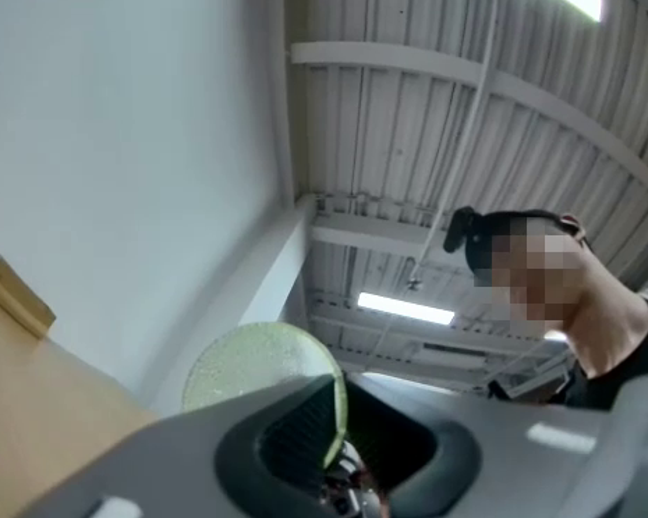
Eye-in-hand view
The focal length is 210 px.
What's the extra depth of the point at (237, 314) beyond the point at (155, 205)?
Roughly 0.40 m
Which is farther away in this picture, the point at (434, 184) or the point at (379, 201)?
The point at (379, 201)
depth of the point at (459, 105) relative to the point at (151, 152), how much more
Roughly 0.63 m
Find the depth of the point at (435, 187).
Roughly 1.81 m
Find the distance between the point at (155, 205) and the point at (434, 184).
Roughly 2.08 m
